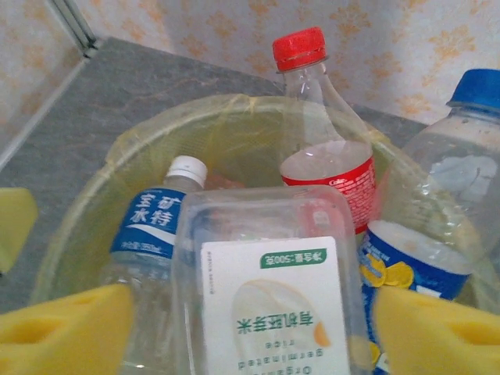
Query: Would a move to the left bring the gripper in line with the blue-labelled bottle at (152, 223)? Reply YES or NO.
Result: YES.
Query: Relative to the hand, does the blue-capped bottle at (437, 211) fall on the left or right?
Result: Right.
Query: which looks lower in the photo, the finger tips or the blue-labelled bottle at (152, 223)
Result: The finger tips are lower in the photo.
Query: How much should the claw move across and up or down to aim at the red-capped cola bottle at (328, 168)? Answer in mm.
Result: 45 millimetres to the right, 1 millimetre up.
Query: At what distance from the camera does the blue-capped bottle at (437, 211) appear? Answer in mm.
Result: About 157 millimetres.
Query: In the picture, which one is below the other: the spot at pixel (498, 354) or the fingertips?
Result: In the picture, the spot at pixel (498, 354) is below the fingertips.
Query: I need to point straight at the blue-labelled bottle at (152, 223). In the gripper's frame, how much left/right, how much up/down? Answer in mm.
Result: You'd move 65 millimetres to the left and 35 millimetres down.
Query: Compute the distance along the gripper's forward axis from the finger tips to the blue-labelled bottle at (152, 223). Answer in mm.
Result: About 96 millimetres.
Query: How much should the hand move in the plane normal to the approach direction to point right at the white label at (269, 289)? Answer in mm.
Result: In the tool frame, pointing the fingers straight at the white label at (269, 289) calls for a shift of 7 millimetres to the right and 26 millimetres down.
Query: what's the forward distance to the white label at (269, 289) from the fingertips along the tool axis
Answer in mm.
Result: About 30 millimetres.
